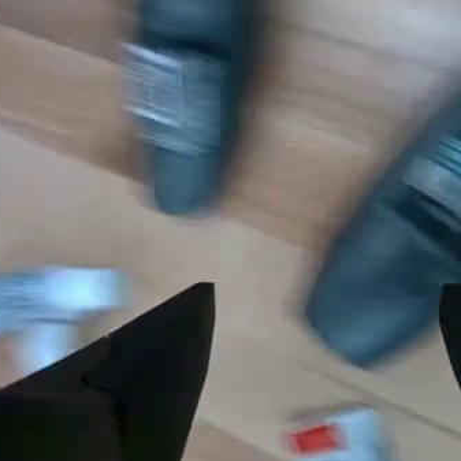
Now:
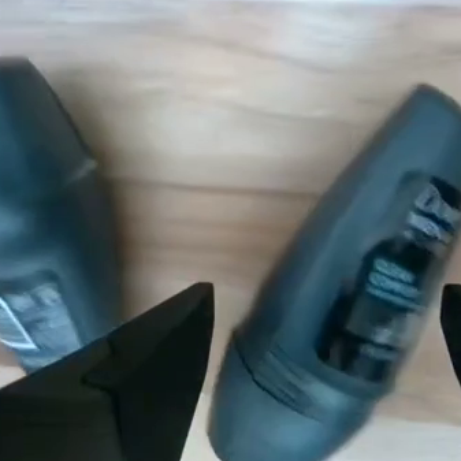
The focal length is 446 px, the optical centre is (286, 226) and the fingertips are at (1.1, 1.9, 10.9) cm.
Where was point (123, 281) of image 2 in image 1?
[253, 114]
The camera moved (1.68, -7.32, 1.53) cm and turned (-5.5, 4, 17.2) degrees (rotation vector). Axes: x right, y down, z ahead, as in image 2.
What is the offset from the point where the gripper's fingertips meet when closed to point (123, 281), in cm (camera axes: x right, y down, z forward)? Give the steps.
Same point in image 1: (253, 114)
Lens distortion: small
With the camera's turn undone = (253, 114) rotated by (5.5, -4, -17.2) degrees = (181, 87)
Disparity in y = 87 - 281 = -194 px
Pixels from centre = 87 - 226 = -139 px
Depth = (focal length * move down - pixels from centre * move ahead) / disparity = (446 * (-7.32) - (-139) * 1.53) / (-194) = (-3264.72 - (-212.67)) / (-194) = -3052.05 / (-194) = 15.7 cm
Right of the camera = (x - centre x) * depth / focal length = (123 - 286) * 15.7 / 446 = -5.7 cm
Down from the camera = (y - centre y) * depth / focal length = (281 - 226) * 15.7 / 446 = 1.9 cm
From the fingertips = (right, down, depth) - fingertips = (-5.7, 1.9, 15.7) - (1.1, 1.9, 10.9) = (-6.8, 0.0, 4.8) cm
Between the fingers? no
